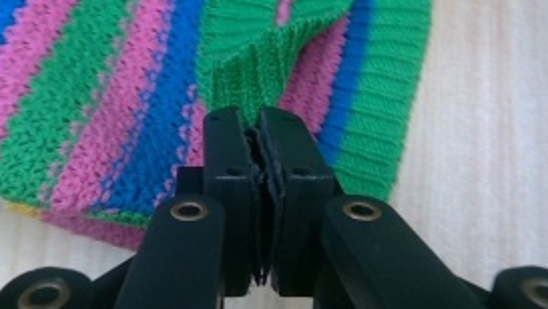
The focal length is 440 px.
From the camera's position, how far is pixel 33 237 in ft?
0.432

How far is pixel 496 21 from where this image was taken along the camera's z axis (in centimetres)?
13.9

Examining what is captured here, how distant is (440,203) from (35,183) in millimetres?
113

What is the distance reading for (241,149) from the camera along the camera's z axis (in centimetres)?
8.8

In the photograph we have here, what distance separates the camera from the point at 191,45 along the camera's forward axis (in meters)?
0.135

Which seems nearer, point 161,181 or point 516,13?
point 161,181

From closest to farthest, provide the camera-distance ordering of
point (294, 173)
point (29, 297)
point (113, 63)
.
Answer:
point (29, 297) < point (294, 173) < point (113, 63)

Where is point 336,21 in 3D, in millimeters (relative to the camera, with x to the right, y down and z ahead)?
(19, -43, 142)

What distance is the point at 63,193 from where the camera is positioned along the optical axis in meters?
0.118

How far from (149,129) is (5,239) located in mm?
66

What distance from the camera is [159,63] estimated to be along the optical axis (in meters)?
0.133

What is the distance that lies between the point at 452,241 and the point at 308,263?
53 millimetres

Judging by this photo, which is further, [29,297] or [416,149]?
[416,149]

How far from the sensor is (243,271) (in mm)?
84

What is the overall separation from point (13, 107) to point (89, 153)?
2.8 centimetres

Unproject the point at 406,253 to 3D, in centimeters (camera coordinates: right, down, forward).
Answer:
(1.9, 1.5, 6.7)

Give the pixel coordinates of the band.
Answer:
[263,69]

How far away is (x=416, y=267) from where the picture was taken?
6.4 centimetres
